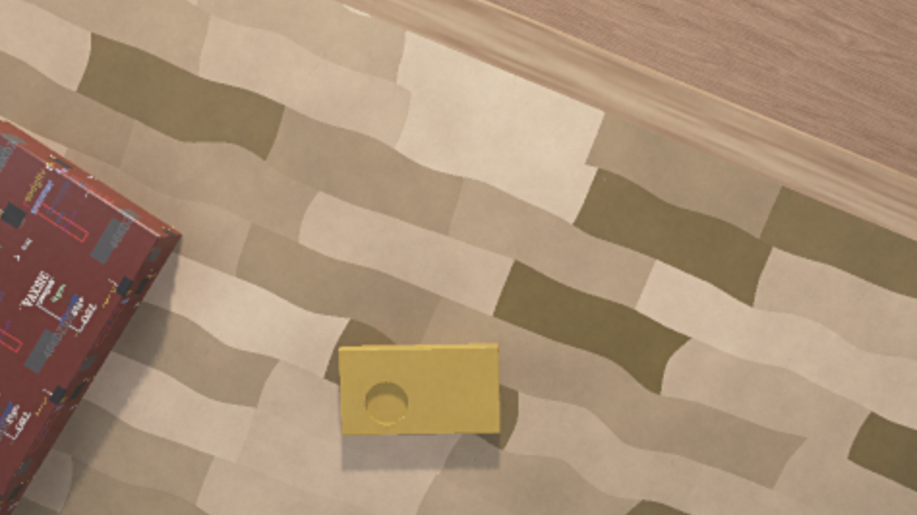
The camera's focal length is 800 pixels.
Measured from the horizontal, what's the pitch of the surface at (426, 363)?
0°
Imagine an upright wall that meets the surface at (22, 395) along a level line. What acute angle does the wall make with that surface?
90°
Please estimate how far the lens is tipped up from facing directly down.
5°
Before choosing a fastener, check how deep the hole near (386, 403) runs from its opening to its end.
3mm
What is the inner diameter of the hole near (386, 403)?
23mm
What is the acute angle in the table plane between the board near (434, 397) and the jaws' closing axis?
2°
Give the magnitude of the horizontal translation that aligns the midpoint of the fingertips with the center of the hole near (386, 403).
60mm
